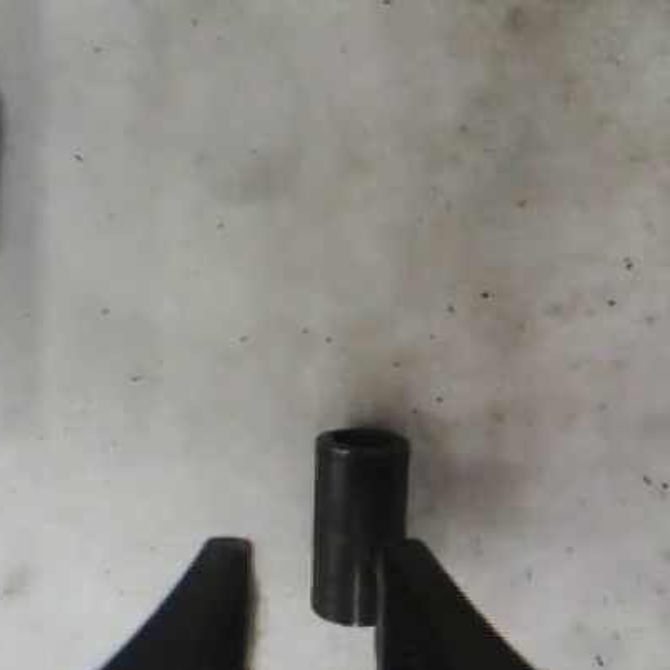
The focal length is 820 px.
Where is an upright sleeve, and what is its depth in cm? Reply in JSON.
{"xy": [360, 525], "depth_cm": 15.3}
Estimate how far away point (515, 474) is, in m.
0.16
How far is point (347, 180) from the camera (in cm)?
16.2
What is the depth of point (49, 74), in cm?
17.6
